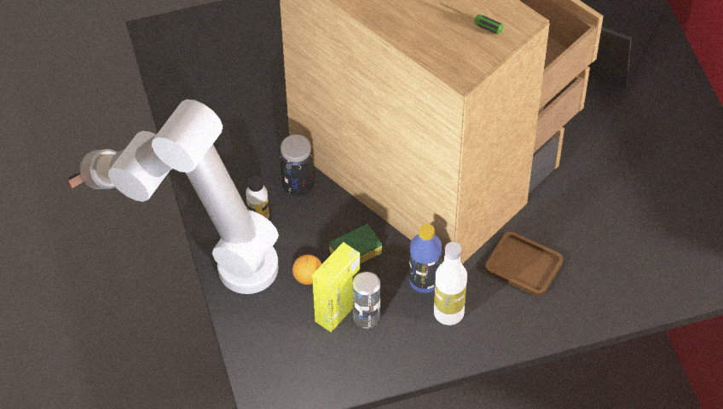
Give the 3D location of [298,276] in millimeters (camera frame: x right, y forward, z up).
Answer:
(-125, 3455, -143)

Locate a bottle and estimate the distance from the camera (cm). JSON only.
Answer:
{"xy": [450, 287], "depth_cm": 331.9}

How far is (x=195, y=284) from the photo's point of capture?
4585 mm

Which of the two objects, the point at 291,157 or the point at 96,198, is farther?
the point at 96,198

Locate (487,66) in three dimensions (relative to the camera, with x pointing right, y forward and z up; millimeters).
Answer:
(222, 3070, 243)

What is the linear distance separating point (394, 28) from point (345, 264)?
1.565 feet

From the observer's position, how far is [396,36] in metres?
3.111

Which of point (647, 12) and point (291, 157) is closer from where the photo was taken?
point (291, 157)

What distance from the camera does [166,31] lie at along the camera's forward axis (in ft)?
12.685

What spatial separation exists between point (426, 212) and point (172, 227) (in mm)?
1420

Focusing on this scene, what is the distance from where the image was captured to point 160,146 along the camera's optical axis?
3196 millimetres

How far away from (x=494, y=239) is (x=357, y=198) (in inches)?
11.66

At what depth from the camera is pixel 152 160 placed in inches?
128.27

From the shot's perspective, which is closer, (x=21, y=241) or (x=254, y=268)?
(x=254, y=268)

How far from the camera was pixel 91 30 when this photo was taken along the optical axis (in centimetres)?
508.3

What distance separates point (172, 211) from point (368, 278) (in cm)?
148.0

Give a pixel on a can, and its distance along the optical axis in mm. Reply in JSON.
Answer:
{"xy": [367, 300], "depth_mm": 3338}

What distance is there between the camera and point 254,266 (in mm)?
3396

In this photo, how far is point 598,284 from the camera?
348.4 cm
